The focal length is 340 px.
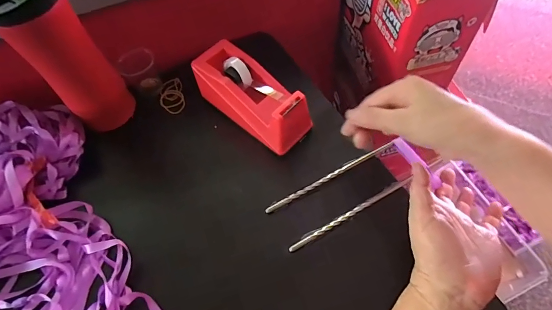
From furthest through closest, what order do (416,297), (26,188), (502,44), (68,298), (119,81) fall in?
(502,44), (119,81), (26,188), (68,298), (416,297)

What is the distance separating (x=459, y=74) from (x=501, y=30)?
354 mm

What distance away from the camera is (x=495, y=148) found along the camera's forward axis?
27.0cm

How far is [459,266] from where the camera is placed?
10.94 inches

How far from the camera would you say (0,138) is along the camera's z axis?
1.335 feet

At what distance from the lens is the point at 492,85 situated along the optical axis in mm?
1466

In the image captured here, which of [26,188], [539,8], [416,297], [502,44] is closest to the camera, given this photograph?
[416,297]

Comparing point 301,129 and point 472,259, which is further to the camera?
point 301,129

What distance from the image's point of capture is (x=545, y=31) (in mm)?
1639

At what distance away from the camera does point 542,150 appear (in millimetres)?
256

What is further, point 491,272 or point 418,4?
point 418,4

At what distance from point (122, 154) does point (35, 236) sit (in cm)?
16.9

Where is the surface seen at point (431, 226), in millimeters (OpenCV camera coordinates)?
(135, 62, 293)

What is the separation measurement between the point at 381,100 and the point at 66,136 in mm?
367

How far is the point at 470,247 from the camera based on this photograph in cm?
30.0

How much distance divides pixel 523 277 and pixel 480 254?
0.640 m

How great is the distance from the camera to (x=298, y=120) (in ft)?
1.265

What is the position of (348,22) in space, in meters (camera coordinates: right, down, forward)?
(0.123, -0.223, 0.568)

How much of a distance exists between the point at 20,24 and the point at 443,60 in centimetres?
48.6

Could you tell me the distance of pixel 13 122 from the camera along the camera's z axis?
16.58 inches

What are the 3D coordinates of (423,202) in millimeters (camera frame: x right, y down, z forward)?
(133, 43, 304)

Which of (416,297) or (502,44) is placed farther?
(502,44)

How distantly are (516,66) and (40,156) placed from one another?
5.898ft
